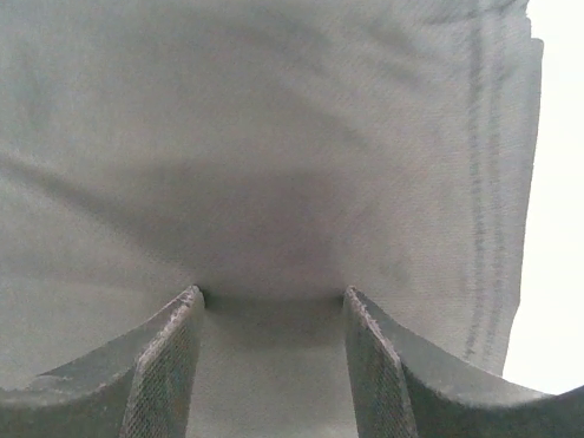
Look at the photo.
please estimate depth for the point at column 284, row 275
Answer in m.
~0.159 m
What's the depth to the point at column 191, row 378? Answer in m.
~0.125 m
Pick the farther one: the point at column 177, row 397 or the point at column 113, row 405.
The point at column 177, row 397
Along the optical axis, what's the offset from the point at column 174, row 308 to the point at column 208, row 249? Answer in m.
~0.034 m
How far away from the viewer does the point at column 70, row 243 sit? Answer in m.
~0.153 m
